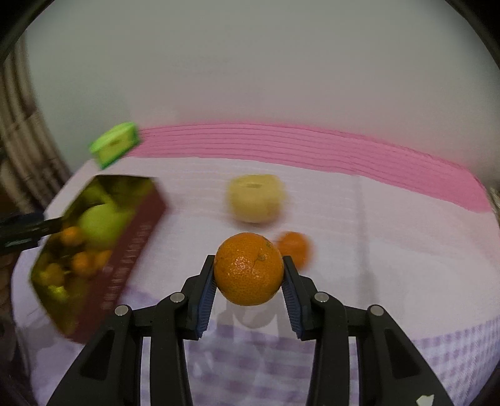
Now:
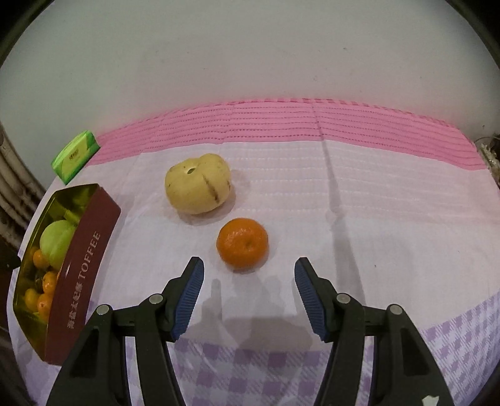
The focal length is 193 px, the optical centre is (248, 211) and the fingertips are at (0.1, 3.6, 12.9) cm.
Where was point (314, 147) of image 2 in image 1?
[346, 180]
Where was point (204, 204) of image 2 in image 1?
[259, 215]
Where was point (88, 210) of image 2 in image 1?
[144, 201]
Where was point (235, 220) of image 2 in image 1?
[280, 233]
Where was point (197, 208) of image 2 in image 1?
[252, 218]
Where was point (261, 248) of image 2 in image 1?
[300, 259]
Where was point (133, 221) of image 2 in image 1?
[184, 219]
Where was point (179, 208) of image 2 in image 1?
[237, 215]
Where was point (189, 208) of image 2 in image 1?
[245, 217]
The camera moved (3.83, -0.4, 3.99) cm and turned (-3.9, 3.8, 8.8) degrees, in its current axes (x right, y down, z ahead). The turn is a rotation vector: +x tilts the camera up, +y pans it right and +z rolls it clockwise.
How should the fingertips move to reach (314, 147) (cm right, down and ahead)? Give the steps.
Same point in image 1: (346, 180)
Lens distortion: too large to triangulate
Depth by eye ≈ 23.8 cm
Right of the camera ≈ 8.9 cm
Down from the camera ≈ -8.5 cm
From the fingertips = (right, down, depth) − fingertips = (8.9, -8.5, 23.8) − (0.1, 3.6, 12.9) = (8.8, -12.1, 10.9) cm
Between the fingers? no
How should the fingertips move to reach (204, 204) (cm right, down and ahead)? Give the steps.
Same point in image 1: (259, 215)
Lens distortion: small
With the camera's turn undone = (259, 215) rotated by (3.9, -3.8, -8.8) degrees = (246, 201)
Shift in x = 246 − 204 = 42 px
Pixels from centre = 246 − 248 = -2 px
Depth = (focal length × move right − pixels from centre × move ahead) ÷ shift = (193 × 3.83 − (-2) × 3.99) ÷ 42 = (739.19 − (-7.98)) ÷ 42 = 747.17 ÷ 42 = 17.8 cm
Right of the camera = (x − centre x) × depth ÷ focal length = (204 − 248) × 17.8 ÷ 193 = -4.1 cm
Down from the camera = (y − centre y) × depth ÷ focal length = (204 − 211) × 17.8 ÷ 193 = -0.6 cm
From the fingertips = (right, down, depth) − fingertips = (-4.1, -0.6, 17.8) − (0.1, 3.6, 12.9) = (-4.2, -4.2, 4.9) cm
Between the fingers? no
